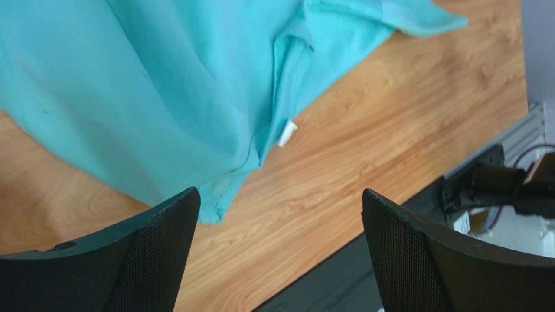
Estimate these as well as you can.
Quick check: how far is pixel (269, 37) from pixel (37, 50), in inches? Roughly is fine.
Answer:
7 in.
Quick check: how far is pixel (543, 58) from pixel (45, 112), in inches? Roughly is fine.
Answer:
32 in.
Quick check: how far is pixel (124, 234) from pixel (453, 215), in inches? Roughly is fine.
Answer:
20 in.
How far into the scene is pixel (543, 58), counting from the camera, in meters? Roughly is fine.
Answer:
0.56 m.
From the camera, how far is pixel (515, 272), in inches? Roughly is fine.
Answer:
2 in.
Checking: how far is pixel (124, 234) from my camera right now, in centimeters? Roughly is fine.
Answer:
8 cm.
